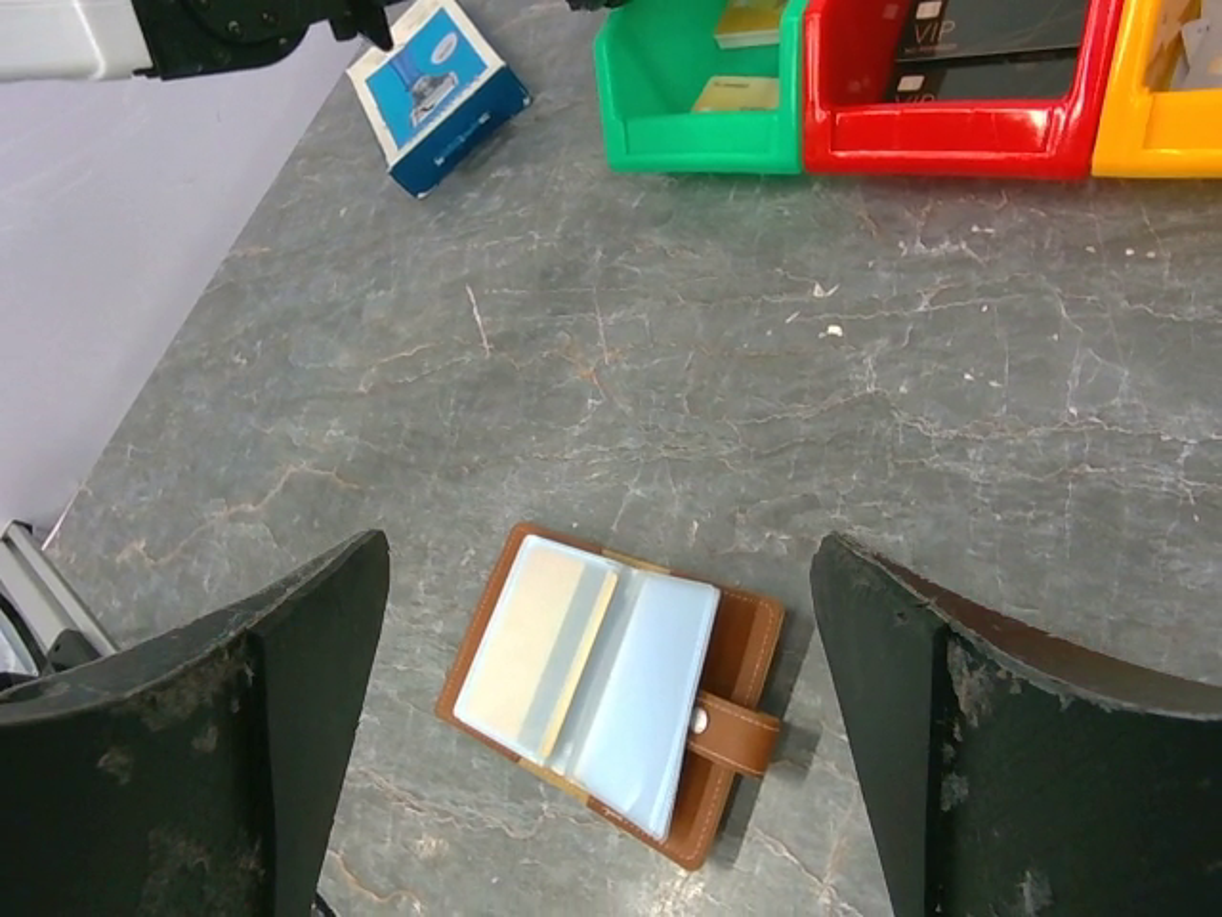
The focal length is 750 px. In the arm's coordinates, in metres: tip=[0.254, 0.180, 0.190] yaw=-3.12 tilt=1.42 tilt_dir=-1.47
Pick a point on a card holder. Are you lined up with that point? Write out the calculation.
Card holder: pixel (732, 746)
Spot straight below the gripper: (821, 703)
Offset right in the picture ~ -0.027 m
Offset up in the picture ~ -0.016 m
Picture right, in the arm's axes = (cos(yaw), sin(yaw)) = (cos(-3.12), sin(-3.12)) = (-1.000, -0.022)
Picture up, in the arm's axes = (-sin(yaw), cos(yaw)) = (0.022, -1.000)
Move = offset right * picture right + offset up * picture up = -0.027 * (-1.000, -0.022) + (-0.016) * (0.022, -1.000) = (0.027, 0.017) m
Target = tip + move = (0.254, 0.180) + (0.027, 0.017) = (0.281, 0.197) m
Length of the move = sqrt(0.027**2 + 0.017**2) = 0.032 m
Lined up (within 0.02 m)? 0.032 >= 0.02, so no
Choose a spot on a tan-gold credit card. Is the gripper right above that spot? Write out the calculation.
Tan-gold credit card: pixel (548, 612)
Spot straight below the gripper: (821, 703)
Offset right in the picture ~ -0.116 m
Offset up in the picture ~ 0.052 m
Picture right, in the arm's axes = (cos(yaw), sin(yaw)) = (cos(-3.12), sin(-3.12)) = (-1.000, -0.022)
Picture up, in the arm's axes = (-sin(yaw), cos(yaw)) = (0.022, -1.000)
Move = offset right * picture right + offset up * picture up = -0.116 * (-1.000, -0.022) + 0.052 * (0.022, -1.000) = (0.117, -0.049) m
Target = tip + move = (0.254, 0.180) + (0.117, -0.049) = (0.371, 0.131) m
Length of the move = sqrt(0.117**2 + (-0.049)**2) = 0.127 m
Lined up (within 0.02 m)? 0.127 >= 0.02, so no
